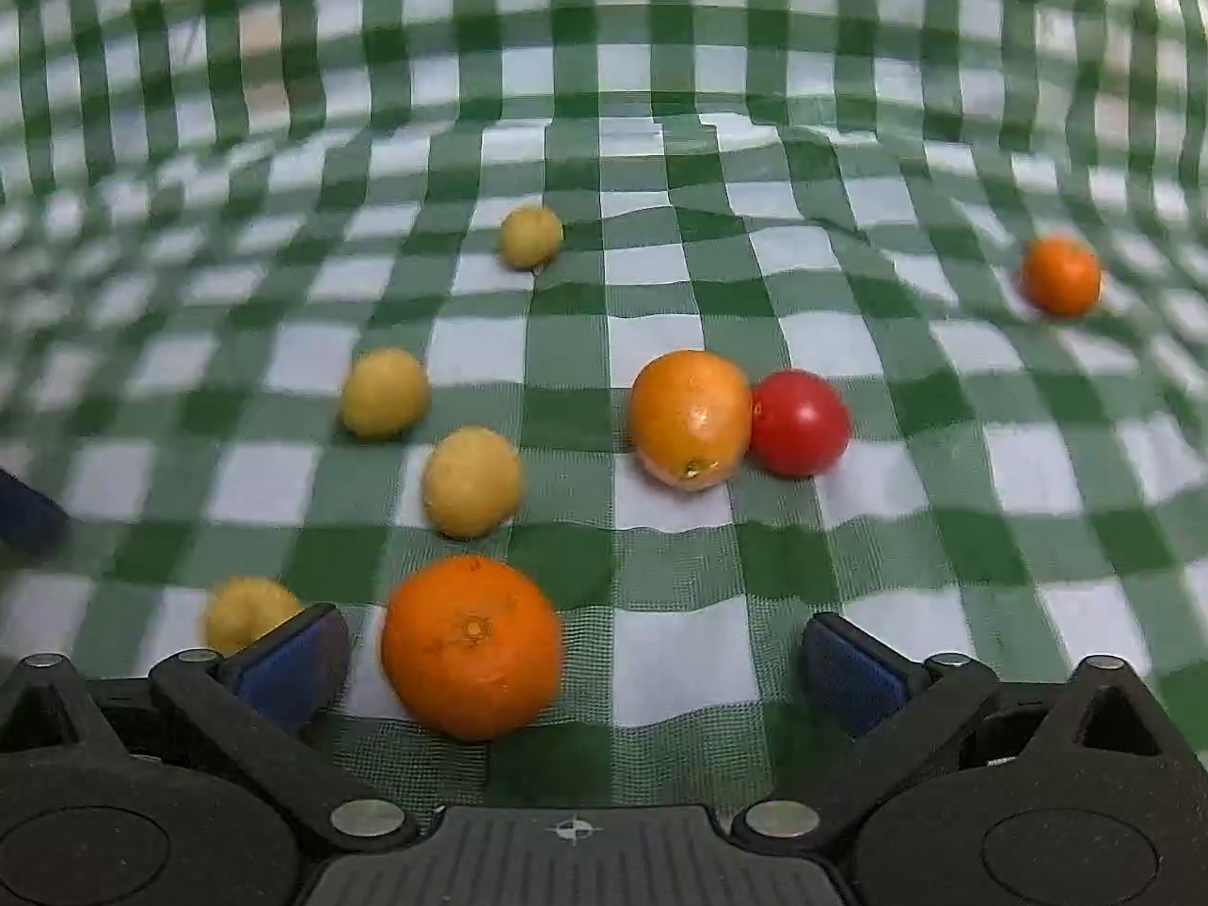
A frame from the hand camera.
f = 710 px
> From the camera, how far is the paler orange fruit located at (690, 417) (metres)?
0.181 metres
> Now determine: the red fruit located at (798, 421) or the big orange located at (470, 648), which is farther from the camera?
The red fruit
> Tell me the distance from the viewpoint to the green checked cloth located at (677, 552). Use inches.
6.8 inches
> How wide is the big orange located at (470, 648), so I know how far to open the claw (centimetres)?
3.6 centimetres
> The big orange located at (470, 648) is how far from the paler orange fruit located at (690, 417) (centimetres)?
8.6 centimetres
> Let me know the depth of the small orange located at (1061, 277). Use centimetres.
23.7 centimetres
